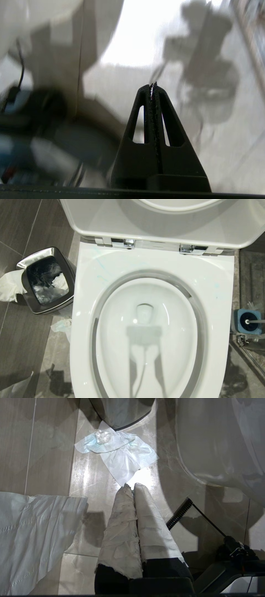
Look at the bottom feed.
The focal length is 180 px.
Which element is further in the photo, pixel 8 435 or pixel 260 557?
pixel 260 557

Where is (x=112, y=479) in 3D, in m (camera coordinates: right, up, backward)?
(-0.068, 0.061, -0.600)

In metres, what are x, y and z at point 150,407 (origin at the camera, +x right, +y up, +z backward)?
(0.056, 0.286, -0.581)

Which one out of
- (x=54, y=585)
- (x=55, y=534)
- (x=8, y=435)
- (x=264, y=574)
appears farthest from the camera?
(x=54, y=585)

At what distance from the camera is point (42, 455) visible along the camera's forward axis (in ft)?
1.222

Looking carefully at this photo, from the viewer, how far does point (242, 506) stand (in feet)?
2.142

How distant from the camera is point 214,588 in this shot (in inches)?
15.17

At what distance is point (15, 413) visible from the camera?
0.869 ft

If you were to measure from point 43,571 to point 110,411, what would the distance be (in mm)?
431

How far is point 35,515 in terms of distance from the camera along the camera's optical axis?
0.147 m

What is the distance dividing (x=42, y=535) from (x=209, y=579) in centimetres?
38.3

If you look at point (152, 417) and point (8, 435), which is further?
point (152, 417)

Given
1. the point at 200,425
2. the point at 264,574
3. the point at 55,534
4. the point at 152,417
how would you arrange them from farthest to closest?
the point at 152,417
the point at 200,425
the point at 264,574
the point at 55,534

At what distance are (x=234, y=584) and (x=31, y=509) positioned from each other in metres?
0.402

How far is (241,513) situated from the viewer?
65.2 cm

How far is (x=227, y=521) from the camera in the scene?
646mm

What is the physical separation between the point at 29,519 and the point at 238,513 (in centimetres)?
68.2

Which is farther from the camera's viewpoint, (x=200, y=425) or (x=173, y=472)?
(x=173, y=472)

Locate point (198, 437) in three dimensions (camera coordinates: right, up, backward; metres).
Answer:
(0.178, 0.162, -0.504)

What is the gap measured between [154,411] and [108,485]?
0.299 meters

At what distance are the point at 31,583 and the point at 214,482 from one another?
1.871 feet

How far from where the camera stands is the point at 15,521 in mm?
117

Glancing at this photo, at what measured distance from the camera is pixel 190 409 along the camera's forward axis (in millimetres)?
523
